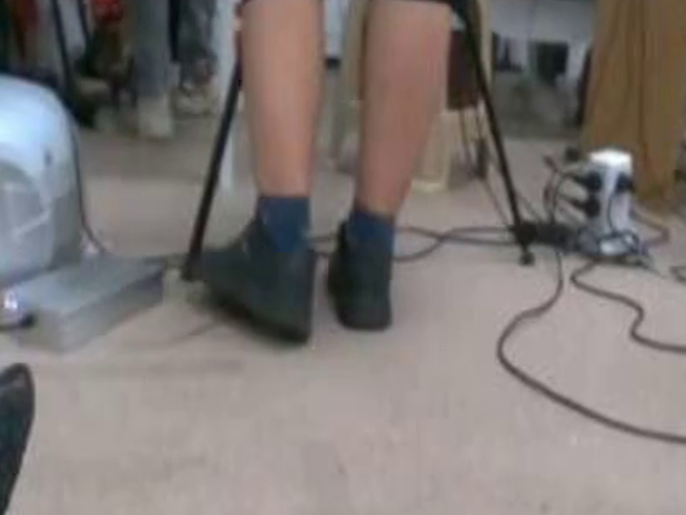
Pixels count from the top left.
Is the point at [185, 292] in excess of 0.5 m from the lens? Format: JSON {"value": true}
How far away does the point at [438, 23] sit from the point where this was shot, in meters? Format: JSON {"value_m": 1.098}
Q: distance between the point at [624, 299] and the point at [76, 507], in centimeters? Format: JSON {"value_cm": 91.8}
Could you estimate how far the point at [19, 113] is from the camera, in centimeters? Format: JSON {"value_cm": 104.2}
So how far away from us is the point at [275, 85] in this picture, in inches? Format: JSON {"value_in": 43.1}
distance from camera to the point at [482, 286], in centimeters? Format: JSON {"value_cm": 134.7}
